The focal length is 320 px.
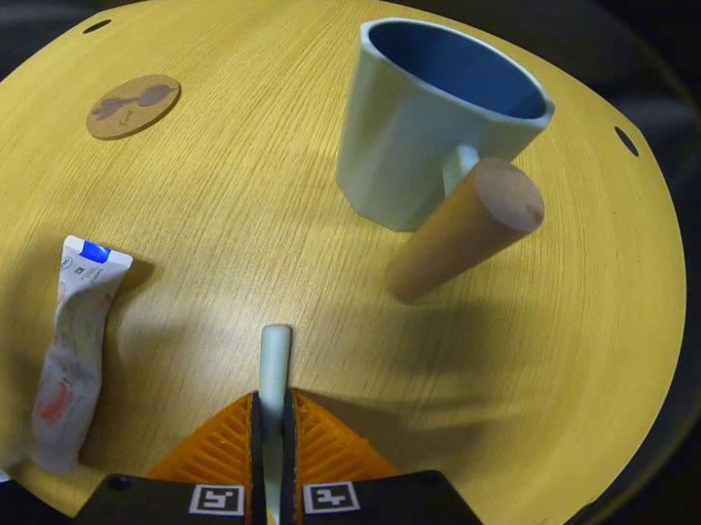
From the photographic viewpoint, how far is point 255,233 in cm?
16.0

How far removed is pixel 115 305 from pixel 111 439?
92mm

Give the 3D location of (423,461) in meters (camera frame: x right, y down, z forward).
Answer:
(0.050, 0.123, 0.140)

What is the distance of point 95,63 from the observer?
187 mm

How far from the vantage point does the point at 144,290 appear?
138 millimetres

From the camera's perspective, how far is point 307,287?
156 mm

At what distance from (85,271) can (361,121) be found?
0.499ft

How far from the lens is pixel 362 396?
145 millimetres

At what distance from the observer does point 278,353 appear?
138 millimetres

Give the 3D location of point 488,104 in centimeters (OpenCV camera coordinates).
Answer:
(7.5, -8.7, 12.6)

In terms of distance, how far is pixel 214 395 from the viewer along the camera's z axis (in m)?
0.131

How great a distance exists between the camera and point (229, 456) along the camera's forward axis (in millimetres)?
76

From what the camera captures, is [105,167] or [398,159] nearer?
[398,159]

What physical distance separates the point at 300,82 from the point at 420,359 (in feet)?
0.750

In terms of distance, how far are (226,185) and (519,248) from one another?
189 mm

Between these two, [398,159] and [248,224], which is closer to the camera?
[398,159]
